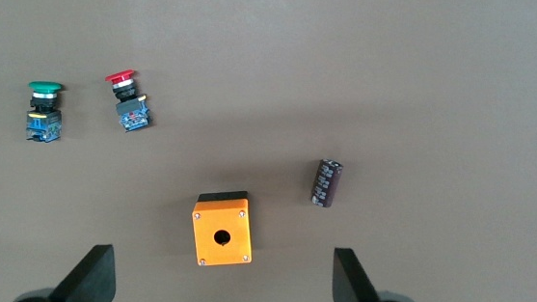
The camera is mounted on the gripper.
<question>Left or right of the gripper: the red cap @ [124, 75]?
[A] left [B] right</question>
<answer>A</answer>
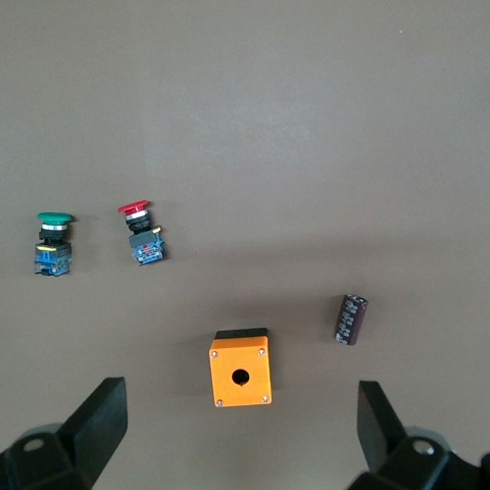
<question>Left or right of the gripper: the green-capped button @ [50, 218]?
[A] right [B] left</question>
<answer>B</answer>
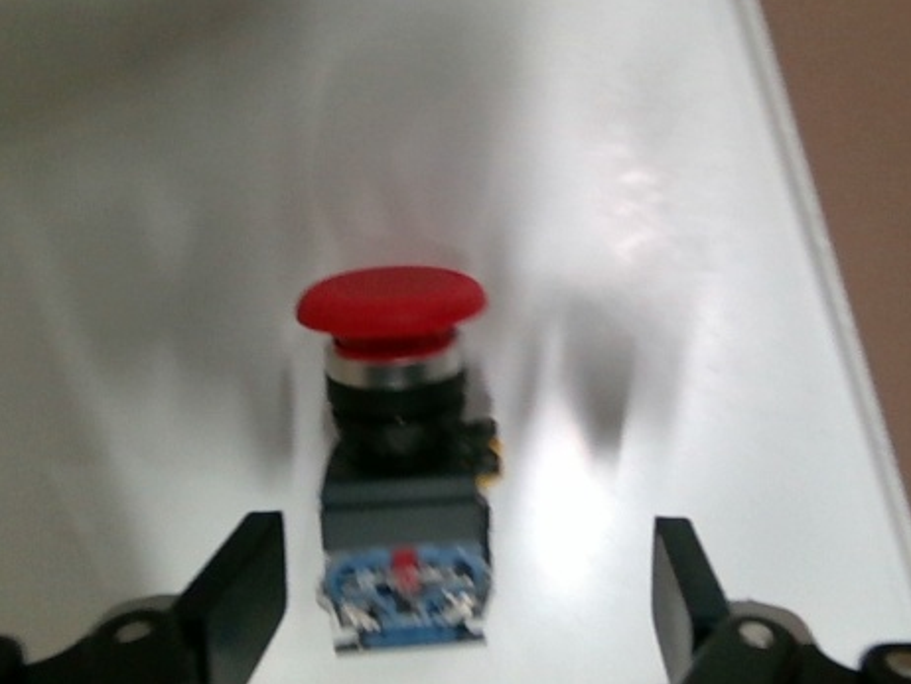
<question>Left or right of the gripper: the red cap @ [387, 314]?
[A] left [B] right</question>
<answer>A</answer>
